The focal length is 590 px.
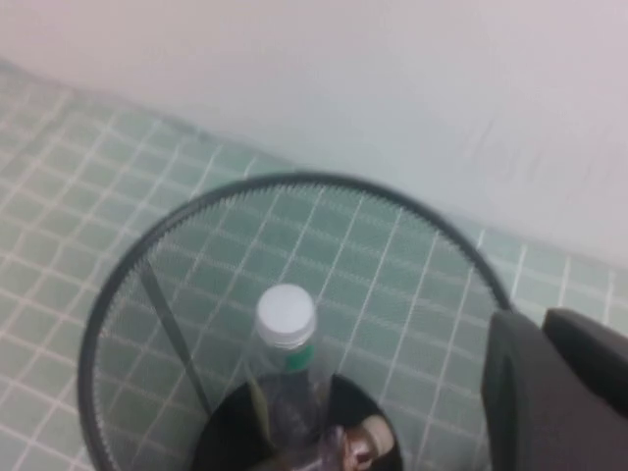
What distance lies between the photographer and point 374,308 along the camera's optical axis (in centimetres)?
72.9

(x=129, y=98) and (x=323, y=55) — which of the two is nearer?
(x=323, y=55)

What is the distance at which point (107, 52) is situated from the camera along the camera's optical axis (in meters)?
0.745

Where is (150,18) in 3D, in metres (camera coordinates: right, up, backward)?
(-0.180, 0.256, -0.669)

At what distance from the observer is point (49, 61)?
0.805 meters

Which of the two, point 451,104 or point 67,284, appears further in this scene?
point 67,284

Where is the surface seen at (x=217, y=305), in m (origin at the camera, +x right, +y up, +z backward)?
(-0.118, -0.072, -0.741)

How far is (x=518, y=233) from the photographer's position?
2.263ft

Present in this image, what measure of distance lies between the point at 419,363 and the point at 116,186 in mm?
472

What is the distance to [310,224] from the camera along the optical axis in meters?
0.782

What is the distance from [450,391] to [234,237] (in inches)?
12.62

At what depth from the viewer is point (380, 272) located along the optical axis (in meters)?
0.765

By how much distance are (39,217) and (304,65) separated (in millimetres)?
424

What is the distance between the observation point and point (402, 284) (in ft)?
2.468

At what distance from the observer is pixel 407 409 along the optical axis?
2.084 ft

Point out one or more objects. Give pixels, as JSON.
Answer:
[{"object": "white cap", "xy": [286, 316]}]

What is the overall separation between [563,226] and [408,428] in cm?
27.5
